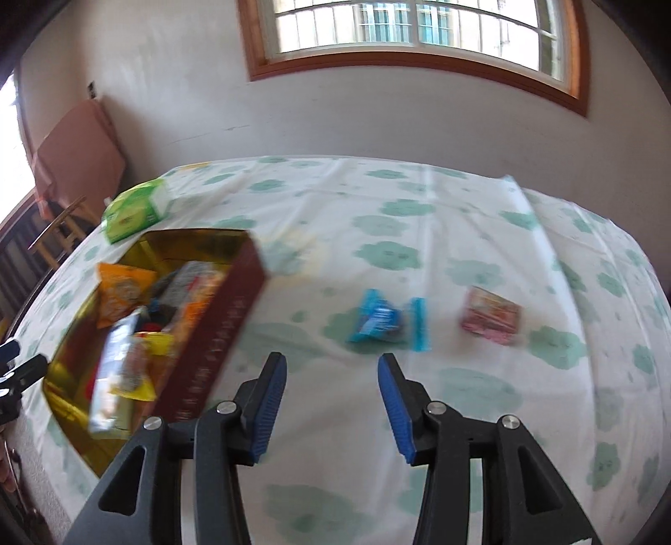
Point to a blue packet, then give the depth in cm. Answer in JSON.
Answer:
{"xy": [385, 320], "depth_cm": 17.7}

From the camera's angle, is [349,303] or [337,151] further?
[337,151]

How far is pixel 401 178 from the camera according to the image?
38.2cm

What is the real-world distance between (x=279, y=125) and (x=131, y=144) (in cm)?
147.6

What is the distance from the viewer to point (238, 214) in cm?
34.6

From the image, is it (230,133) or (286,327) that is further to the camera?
(230,133)

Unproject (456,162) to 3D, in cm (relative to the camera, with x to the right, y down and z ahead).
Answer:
(54.1, -54.4, 90.7)

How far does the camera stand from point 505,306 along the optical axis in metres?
0.17

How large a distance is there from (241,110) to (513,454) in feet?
4.85

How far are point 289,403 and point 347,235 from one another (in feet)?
0.63

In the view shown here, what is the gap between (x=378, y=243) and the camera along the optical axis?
0.27m

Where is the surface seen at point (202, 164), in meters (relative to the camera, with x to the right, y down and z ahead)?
(-0.348, -0.340, 0.582)

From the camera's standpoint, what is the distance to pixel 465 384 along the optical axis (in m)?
0.16

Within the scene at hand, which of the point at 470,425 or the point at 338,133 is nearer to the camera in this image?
the point at 470,425

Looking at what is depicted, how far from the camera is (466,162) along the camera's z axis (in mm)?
888

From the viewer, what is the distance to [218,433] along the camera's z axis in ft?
0.21

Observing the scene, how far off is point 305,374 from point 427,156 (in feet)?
3.55

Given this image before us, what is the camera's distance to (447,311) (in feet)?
0.67

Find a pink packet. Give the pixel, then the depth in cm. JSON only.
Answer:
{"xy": [492, 320], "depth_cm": 16.5}
